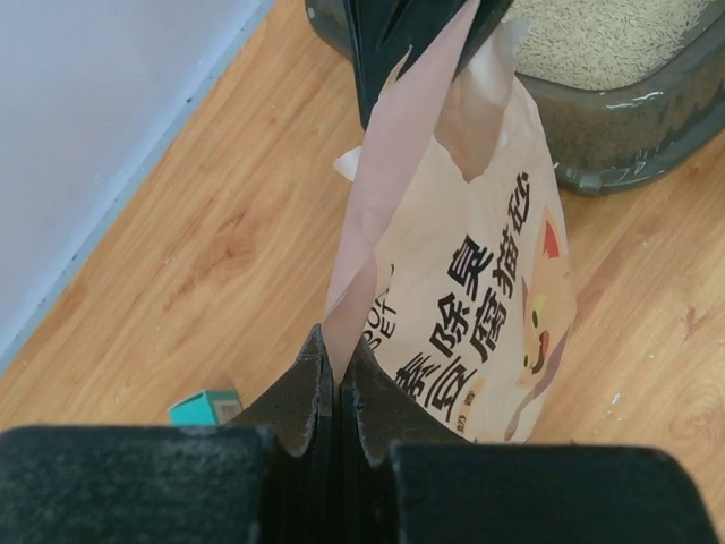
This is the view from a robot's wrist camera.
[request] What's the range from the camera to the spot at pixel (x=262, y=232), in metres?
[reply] ~0.472 metres.
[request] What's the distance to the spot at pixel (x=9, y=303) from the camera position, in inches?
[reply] ~20.9 inches.
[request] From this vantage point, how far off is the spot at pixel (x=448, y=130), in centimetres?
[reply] ~16.5 centimetres.
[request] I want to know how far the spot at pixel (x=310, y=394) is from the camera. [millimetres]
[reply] ~90 millimetres.
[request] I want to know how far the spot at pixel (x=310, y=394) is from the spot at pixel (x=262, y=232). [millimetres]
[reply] ~396 millimetres.
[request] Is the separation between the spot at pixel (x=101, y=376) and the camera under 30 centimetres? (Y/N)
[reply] N.
